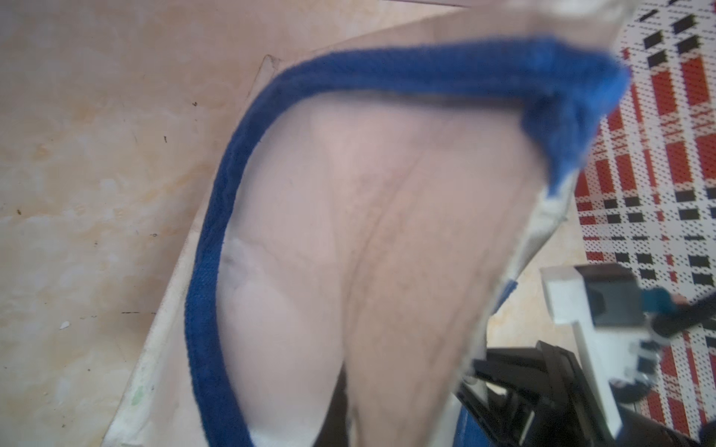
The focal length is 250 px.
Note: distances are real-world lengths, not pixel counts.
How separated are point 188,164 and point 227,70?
0.12m

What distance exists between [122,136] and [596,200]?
82.1cm

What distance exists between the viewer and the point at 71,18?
0.25m

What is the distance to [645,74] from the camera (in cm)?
44.4

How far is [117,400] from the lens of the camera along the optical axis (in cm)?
24.6

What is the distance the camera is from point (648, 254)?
494mm

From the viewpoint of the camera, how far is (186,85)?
0.938 feet

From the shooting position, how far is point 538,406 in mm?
166

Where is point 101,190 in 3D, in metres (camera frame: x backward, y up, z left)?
(-0.252, 0.028, 0.260)

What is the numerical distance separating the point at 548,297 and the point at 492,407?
104 mm

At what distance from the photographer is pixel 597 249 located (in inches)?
22.38

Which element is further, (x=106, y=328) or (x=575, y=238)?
(x=575, y=238)

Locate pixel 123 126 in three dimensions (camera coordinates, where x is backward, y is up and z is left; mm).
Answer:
(-262, 93, 247)

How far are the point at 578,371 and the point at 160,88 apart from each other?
1.519ft

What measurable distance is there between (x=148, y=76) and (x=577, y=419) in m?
0.47

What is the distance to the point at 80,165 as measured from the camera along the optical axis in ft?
0.81

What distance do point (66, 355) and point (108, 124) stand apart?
21.5cm

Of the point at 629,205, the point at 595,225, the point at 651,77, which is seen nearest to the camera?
the point at 651,77

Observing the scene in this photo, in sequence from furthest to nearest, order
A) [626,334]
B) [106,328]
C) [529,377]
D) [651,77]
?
[651,77], [106,328], [529,377], [626,334]

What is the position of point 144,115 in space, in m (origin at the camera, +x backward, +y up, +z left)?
(-0.269, 0.106, 0.232)

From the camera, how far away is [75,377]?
236mm

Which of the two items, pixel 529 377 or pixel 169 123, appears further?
pixel 169 123
